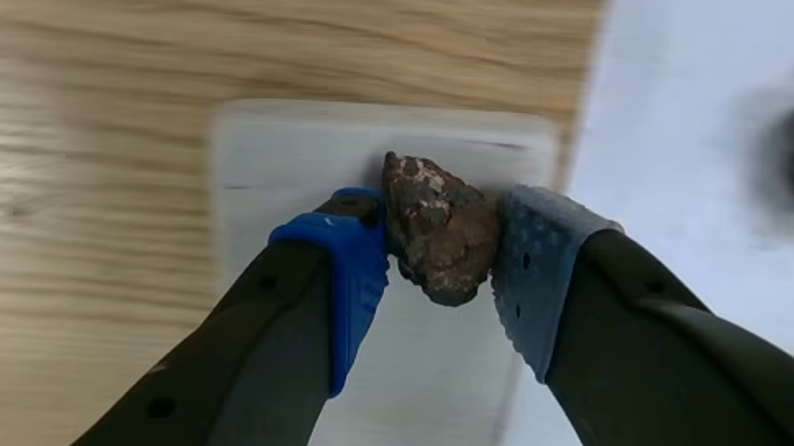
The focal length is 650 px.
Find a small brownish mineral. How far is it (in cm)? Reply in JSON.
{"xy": [443, 228], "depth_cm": 12.6}
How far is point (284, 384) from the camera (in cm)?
9.6
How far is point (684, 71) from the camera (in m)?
0.12
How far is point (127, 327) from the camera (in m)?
0.14
